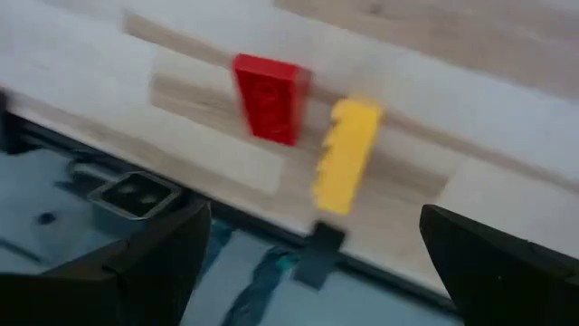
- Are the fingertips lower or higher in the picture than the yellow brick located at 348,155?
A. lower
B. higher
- A
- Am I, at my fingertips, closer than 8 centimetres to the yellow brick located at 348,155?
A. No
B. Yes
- B
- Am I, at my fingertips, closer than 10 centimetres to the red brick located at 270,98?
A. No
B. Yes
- B
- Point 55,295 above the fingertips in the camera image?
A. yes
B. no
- B
